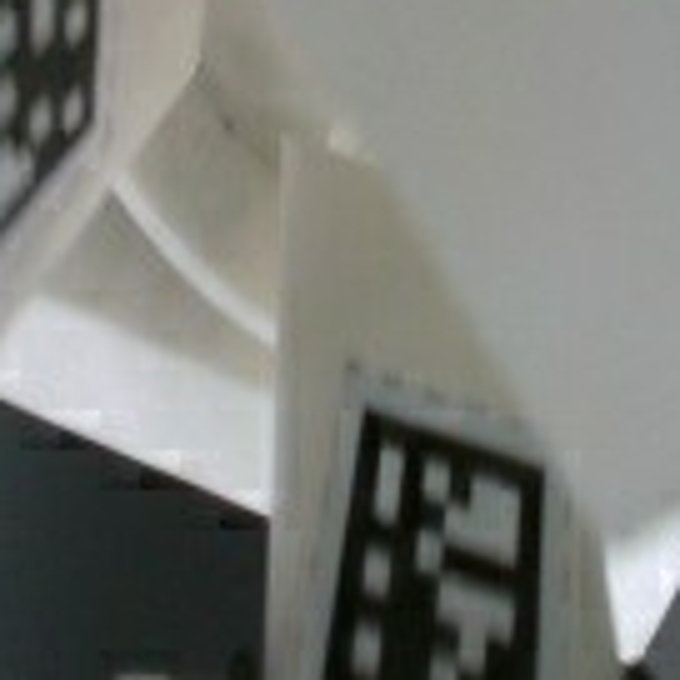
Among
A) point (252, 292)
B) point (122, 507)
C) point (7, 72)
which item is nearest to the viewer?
point (7, 72)

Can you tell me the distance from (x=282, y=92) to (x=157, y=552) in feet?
0.353

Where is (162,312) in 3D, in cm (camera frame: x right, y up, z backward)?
(-3.1, 0.3, -14.1)

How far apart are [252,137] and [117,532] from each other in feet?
0.338

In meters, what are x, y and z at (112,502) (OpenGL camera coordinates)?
(-0.061, -0.025, -0.217)

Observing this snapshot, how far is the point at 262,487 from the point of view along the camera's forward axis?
0.494 feet

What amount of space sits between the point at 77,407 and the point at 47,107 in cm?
6.6

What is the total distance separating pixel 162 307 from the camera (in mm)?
142

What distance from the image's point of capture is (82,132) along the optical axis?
0.335 feet

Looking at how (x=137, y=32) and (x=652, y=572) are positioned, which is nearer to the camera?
(x=137, y=32)

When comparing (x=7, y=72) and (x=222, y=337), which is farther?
(x=222, y=337)

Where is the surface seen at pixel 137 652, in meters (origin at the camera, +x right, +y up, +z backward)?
(-0.062, -0.054, -0.247)

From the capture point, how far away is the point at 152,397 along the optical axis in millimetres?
147

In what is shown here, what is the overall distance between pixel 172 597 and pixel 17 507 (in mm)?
45

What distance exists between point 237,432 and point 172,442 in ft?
0.044

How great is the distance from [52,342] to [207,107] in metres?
0.037

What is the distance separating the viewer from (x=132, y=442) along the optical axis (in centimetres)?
15.3

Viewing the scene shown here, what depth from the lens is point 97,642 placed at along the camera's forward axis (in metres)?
0.249

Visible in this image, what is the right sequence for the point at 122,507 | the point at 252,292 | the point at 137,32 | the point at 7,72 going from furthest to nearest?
the point at 122,507, the point at 252,292, the point at 137,32, the point at 7,72

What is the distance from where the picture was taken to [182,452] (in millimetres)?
152

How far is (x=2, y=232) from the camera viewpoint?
0.092 meters

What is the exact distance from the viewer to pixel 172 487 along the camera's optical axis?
0.685ft

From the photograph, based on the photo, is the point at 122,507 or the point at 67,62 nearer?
the point at 67,62
